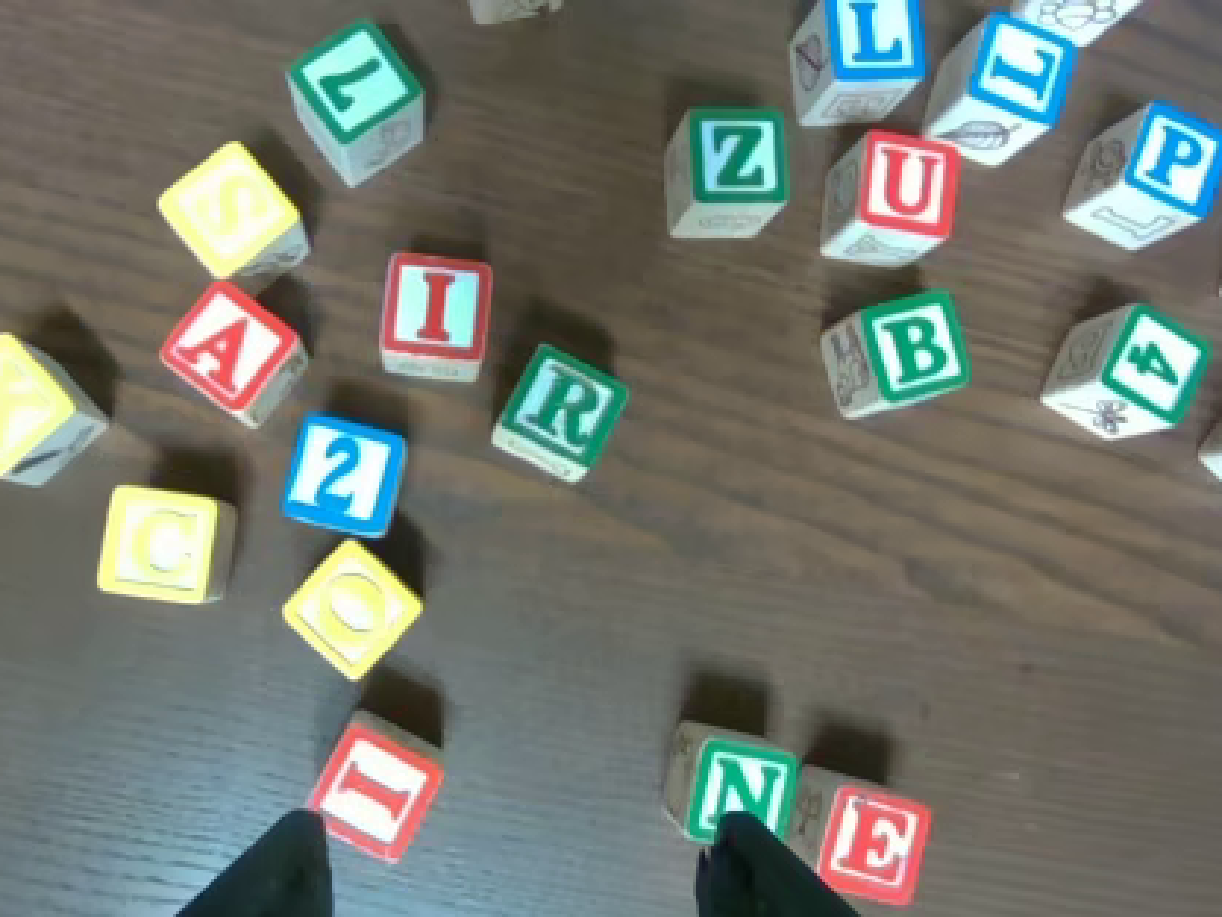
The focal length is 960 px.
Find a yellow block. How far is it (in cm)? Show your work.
Pixel: (356, 606)
Endpoints: (313, 573), (391, 645)
Size in pixels = √((391 - 313)² + (645 - 573)²) = 106 px
Real size ≈ 3.0 cm
Depth = focal length × real size / size in pixels = 960 × 3.0 / 106 = 27.2 cm
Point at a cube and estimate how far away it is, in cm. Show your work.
Pixel: (356, 86)
Endpoints: (312, 135), (408, 67)
Size in pixels = √((408 - 312)² + (135 - 67)²) = 118 px
Real size ≈ 3.4 cm
Depth = focal length × real size / size in pixels = 960 × 3.4 / 118 = 27.7 cm
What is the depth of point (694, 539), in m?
0.31
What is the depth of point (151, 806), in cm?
29.1
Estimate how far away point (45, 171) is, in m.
0.30
